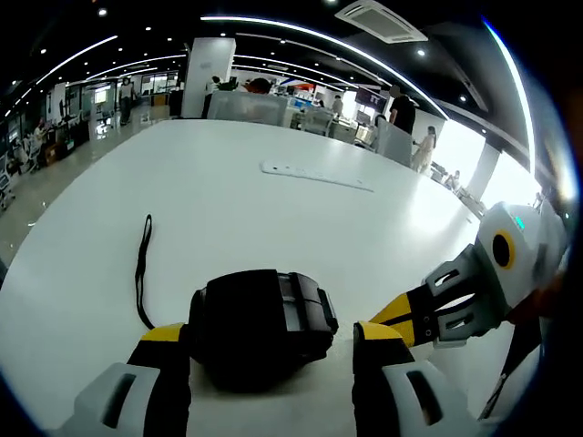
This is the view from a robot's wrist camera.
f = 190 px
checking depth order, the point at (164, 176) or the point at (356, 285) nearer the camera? The point at (356, 285).
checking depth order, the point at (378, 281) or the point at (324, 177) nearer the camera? The point at (378, 281).
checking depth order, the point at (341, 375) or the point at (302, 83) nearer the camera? The point at (341, 375).
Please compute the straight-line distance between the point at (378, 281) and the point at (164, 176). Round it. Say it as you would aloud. Thirty-eight centimetres.
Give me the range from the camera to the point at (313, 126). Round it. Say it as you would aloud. Three hundred five centimetres.
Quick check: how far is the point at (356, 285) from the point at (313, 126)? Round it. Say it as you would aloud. Three hundred forty-six centimetres.
